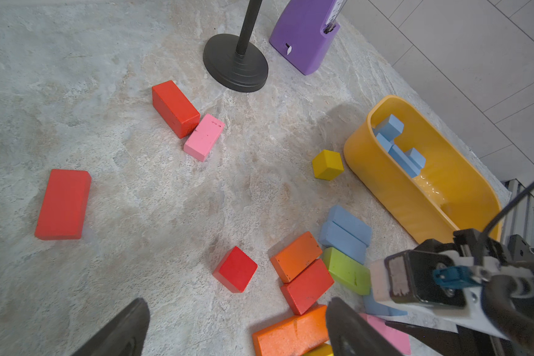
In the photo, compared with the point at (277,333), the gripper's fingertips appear higher.
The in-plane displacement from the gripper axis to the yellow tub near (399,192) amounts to 223 mm right and 49 mm down.
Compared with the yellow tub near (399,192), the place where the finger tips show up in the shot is lower.
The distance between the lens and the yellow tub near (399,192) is 287 mm.
